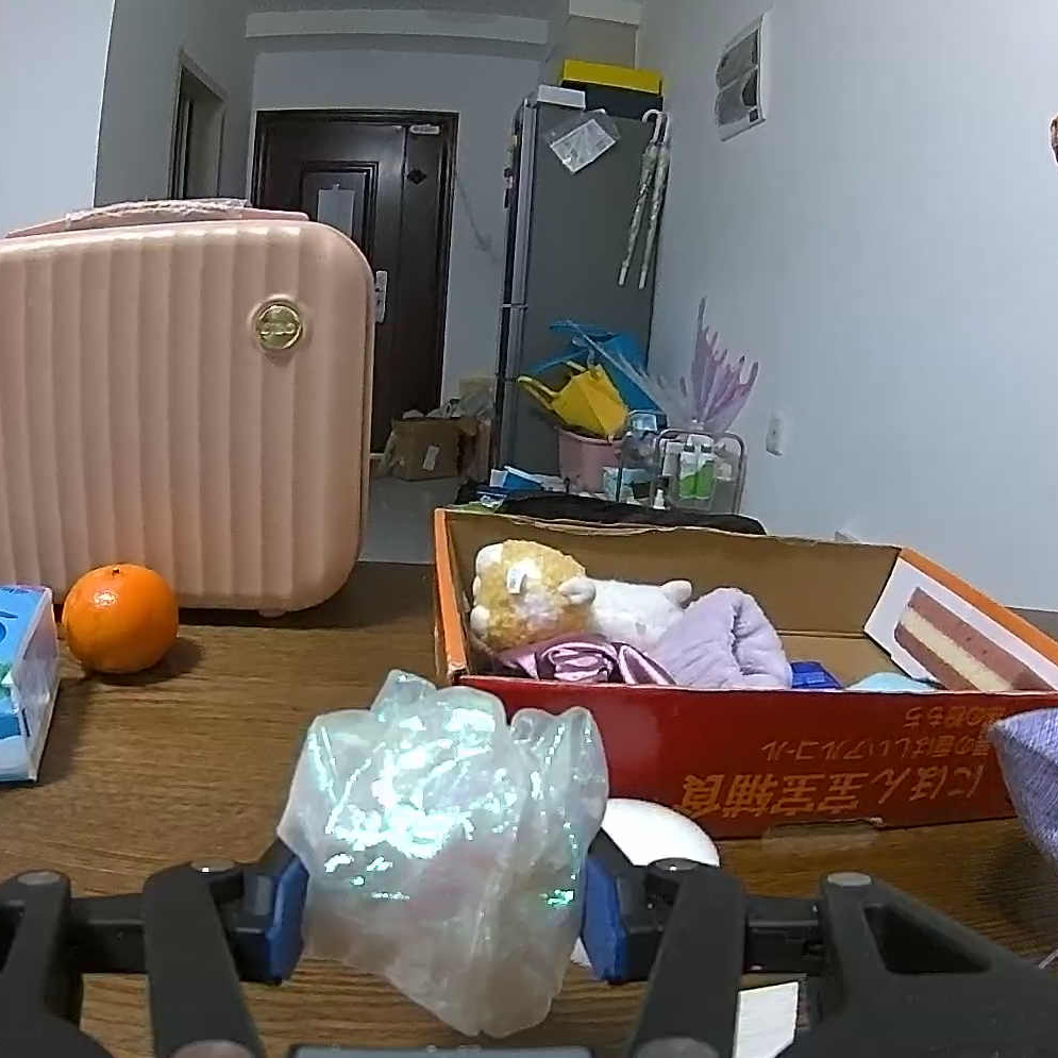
**Question:** Does dragging the pink ribbed suitcase near (147, 386) leftward take it away from the middle of the image?
A) no
B) yes
**Answer:** B

**Question:** After spinning the image a half circle, would the orange-sided cardboard box near (738, 760) lie right or left of centre?
A) right
B) left
**Answer:** B

**Question:** If a marble started at the cloth near (720, 645) and rolled straight toward the left edge of the photo, would it cross the photo's centre line?
A) yes
B) no
**Answer:** A

